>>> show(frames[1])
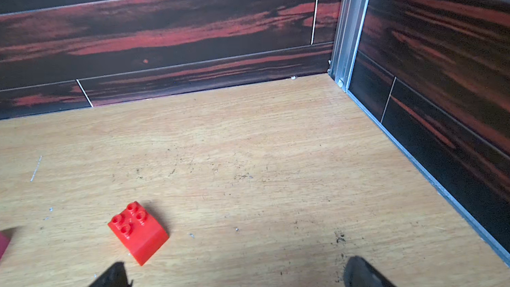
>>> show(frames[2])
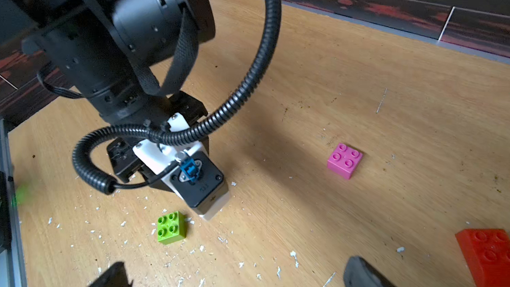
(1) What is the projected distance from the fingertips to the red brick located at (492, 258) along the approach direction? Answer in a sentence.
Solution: In the gripper's forward direction, the gap from the tips to the red brick located at (492, 258) measures 7.8 cm.
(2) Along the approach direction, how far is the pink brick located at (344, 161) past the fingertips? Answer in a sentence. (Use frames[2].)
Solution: Ignoring sideways offset, the pink brick located at (344, 161) is ahead of the fingertips along the gripper's axis by 18.8 cm.
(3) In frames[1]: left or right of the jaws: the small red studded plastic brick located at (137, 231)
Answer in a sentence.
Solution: With the gripper as reference, the small red studded plastic brick located at (137, 231) sits to the left.
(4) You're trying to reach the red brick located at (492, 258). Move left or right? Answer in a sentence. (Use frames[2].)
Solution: Aligning the TCP with the red brick located at (492, 258) requires a shift to the right.
